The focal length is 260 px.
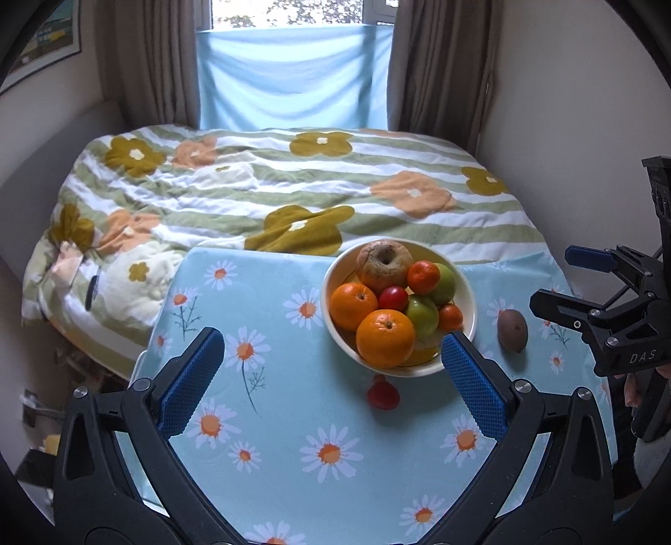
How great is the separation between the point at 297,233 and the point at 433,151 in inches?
31.53

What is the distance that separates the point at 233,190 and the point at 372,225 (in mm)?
486

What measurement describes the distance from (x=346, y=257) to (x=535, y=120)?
3.695ft

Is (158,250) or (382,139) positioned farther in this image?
(382,139)

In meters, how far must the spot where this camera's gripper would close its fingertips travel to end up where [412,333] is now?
0.137

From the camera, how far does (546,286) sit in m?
0.355

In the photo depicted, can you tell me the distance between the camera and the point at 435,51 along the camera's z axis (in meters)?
0.936

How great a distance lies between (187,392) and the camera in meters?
0.071

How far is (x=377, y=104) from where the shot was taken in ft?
4.357

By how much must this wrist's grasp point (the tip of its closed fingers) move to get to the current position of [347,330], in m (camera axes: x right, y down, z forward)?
(0.016, 0.048, 0.148)

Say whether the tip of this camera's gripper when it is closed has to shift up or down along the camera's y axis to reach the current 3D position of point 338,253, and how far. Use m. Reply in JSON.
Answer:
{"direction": "up", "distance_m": 0.042}

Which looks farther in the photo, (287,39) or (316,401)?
(287,39)

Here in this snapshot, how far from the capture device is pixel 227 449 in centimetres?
19.9

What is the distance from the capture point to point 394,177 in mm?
885

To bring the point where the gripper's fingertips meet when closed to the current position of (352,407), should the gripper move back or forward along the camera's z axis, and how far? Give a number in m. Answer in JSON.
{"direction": "forward", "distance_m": 0.113}

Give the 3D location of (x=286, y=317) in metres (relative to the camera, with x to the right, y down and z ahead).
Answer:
(-0.060, 0.077, 0.319)

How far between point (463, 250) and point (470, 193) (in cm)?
32.2

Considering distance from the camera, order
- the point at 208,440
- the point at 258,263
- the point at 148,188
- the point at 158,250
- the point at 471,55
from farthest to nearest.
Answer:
the point at 471,55 > the point at 148,188 > the point at 158,250 > the point at 258,263 > the point at 208,440

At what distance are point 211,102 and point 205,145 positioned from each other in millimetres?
477

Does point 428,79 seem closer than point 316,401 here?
No

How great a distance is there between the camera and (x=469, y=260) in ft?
2.064

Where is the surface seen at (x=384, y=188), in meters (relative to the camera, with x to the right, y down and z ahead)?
(0.170, -0.228, 0.837)

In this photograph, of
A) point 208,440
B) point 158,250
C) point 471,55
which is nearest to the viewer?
point 208,440

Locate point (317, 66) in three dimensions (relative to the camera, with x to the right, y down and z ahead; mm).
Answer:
(-90, -1048, 1149)

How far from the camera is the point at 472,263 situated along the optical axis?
24.56 inches

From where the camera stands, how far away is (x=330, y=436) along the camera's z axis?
0.221 metres

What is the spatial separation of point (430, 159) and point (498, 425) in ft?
3.685
